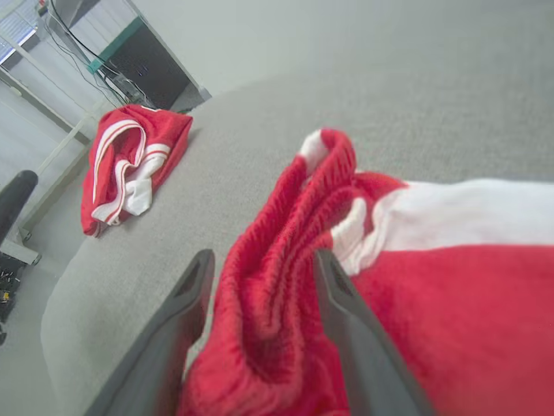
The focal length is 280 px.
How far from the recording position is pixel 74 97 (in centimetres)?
266.6

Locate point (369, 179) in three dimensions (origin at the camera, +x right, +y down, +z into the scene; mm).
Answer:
(47, -14, 151)

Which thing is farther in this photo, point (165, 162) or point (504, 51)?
point (165, 162)

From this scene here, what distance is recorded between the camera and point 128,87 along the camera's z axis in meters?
1.90

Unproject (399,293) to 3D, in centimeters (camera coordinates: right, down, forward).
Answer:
(5.2, 3.6, 12.1)

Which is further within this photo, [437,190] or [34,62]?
[34,62]

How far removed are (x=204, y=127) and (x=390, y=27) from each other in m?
0.44

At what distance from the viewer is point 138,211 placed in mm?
335

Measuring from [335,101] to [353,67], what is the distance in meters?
0.06

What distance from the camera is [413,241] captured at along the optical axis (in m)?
0.13

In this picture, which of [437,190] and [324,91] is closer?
[437,190]

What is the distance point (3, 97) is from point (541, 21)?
3.42m

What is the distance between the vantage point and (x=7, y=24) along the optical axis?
2.17 meters

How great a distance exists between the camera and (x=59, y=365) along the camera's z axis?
271 mm

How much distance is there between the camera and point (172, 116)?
0.39 metres

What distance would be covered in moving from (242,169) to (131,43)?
2.13 m

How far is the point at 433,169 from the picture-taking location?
0.16 metres
